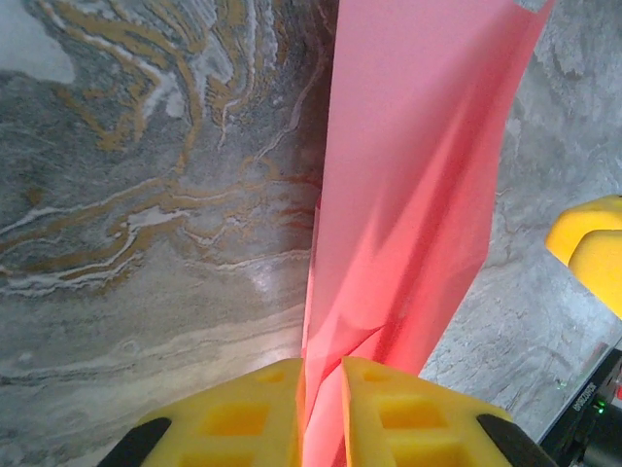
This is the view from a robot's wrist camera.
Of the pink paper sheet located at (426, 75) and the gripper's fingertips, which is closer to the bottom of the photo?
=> The gripper's fingertips.
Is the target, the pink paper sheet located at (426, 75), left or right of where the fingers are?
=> Right.
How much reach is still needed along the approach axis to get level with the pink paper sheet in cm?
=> About 5.0 cm.
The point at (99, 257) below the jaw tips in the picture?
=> No.
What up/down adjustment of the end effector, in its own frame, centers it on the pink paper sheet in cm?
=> Up by 6.6 cm.
